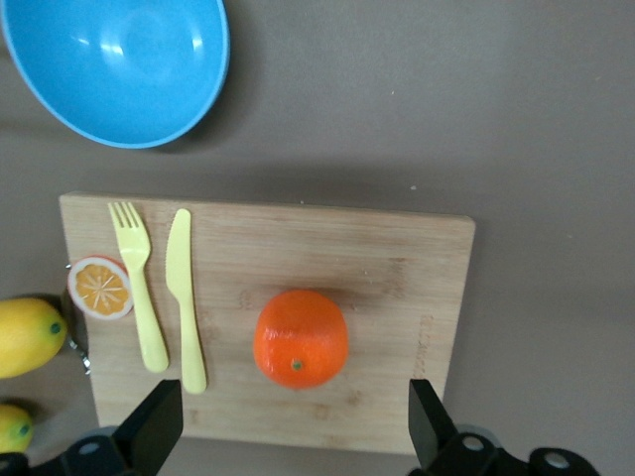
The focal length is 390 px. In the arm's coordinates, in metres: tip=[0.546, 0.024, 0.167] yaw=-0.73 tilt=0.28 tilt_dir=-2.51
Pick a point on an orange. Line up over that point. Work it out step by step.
Orange: pixel (301, 336)
Spot straight below the gripper: (319, 251)
Error right in the image ≈ -0.010 m
Error up in the image ≈ -0.044 m
Image right, in the arm's axes = (cos(yaw), sin(yaw)) = (cos(-0.73), sin(-0.73)) = (0.745, -0.667)
Image up, in the arm's axes = (-sin(yaw), cos(yaw)) = (0.667, 0.745)
Move = error right * image right + error up * image up = -0.010 * (0.745, -0.667) + (-0.044) * (0.667, 0.745) = (-0.037, -0.026) m
New position = tip + move = (0.546, 0.024) + (-0.037, -0.026) = (0.509, -0.002) m
Distance to move = sqrt((-0.037)^2 + (-0.026)^2) = 0.045 m
Lined up before moving (within 0.02 m)? 0.045 >= 0.02, so no
